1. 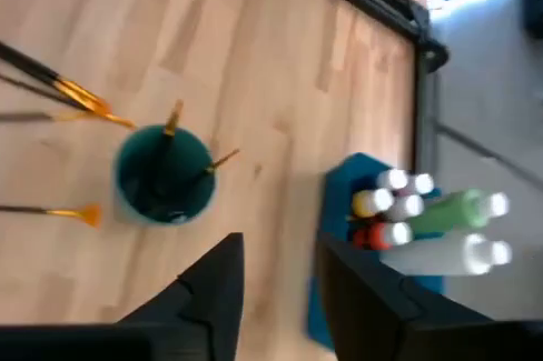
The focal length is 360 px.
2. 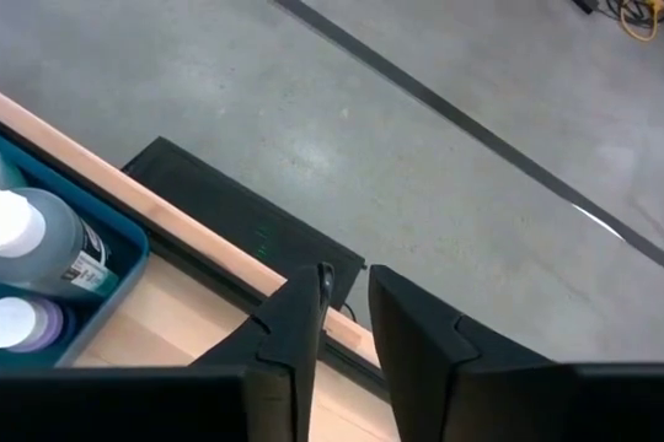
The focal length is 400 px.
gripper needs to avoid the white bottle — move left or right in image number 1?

Left.

